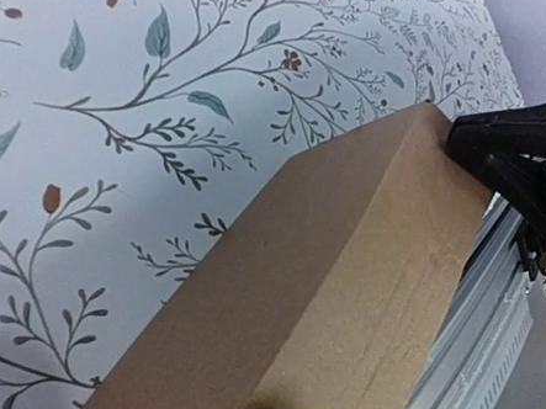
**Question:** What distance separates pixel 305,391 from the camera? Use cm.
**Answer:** 9.6 centimetres, roughly.

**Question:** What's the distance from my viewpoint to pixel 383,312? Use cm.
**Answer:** Estimated at 11.7 centimetres.

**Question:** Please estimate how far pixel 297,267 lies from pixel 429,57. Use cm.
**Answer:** Around 33.3 centimetres, point to point.

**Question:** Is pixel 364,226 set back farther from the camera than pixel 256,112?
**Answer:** No.

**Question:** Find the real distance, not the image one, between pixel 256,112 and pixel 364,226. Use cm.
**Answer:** About 12.2 centimetres, straight-line.

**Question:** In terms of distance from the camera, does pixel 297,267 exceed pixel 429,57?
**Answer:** No.

